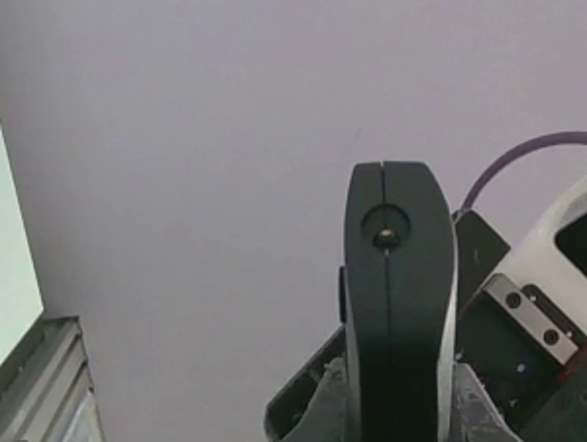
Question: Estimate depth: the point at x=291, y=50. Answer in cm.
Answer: 73.7 centimeters

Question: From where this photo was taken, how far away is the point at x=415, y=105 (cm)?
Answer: 75.7 centimeters

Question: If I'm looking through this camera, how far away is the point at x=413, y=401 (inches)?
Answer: 3.4 inches

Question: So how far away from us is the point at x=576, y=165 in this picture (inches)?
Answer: 30.9 inches

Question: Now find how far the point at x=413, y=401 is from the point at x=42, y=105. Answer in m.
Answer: 0.707 meters

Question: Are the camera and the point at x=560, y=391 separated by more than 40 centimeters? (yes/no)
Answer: No

